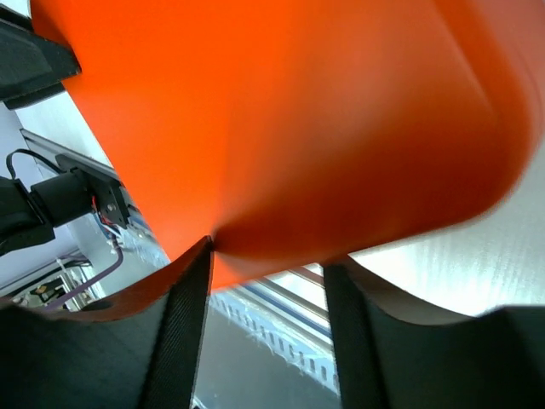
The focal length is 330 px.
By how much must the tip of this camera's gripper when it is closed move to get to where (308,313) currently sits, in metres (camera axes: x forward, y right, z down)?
(0.092, 0.028, 0.061)

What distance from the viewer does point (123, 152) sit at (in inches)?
6.64

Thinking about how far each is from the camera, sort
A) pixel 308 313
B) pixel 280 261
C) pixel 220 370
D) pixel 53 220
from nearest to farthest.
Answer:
pixel 280 261 → pixel 308 313 → pixel 53 220 → pixel 220 370

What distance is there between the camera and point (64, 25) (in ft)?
0.493

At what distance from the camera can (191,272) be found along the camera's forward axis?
0.104 meters

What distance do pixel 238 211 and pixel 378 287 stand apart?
6.4cm

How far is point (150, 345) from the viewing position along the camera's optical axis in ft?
0.219

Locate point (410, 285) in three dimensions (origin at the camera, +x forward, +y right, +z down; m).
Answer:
(0.167, 0.069, 0.041)

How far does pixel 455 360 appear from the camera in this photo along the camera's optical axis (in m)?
0.044

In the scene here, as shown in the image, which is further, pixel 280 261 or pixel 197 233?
pixel 197 233

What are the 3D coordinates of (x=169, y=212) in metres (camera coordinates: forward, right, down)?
(0.165, -0.052, 0.004)

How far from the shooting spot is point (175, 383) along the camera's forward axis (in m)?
0.085

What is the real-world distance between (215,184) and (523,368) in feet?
0.377

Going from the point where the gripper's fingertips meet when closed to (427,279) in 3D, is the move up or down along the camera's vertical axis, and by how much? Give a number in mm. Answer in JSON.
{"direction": "down", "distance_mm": 18}

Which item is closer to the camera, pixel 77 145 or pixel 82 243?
pixel 77 145

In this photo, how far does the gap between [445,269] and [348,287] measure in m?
0.082

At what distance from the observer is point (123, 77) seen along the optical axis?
14.4 cm

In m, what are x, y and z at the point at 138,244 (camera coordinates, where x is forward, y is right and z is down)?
(0.436, -0.178, 0.052)

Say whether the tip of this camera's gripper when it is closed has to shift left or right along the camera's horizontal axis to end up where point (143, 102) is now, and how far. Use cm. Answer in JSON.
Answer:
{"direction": "left", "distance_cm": 5.3}

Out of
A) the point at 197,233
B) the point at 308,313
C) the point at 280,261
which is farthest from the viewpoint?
the point at 308,313

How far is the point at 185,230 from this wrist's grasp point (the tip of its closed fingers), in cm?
4.2

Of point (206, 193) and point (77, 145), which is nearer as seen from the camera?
point (206, 193)

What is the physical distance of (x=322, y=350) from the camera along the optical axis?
25.0cm

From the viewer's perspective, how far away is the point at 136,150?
0.528 ft

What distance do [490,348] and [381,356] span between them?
0.029m

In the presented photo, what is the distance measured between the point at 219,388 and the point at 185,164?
1.525ft

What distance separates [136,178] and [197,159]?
5.5 cm
